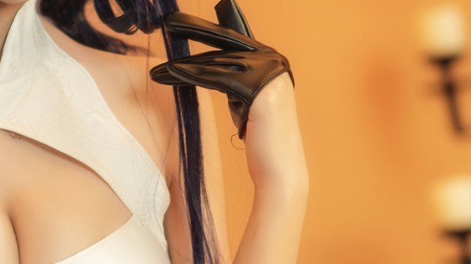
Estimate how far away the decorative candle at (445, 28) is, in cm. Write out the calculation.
Opposite edges: (443, 4), (443, 59)
Real size ≈ 6.4 cm
Size in pixels = 59 − 4 = 55 px
Focal length ≈ 3640 px
Distance = focal length × real size / size in pixels = 3640 × 6.4 / 55 = 423.6 cm
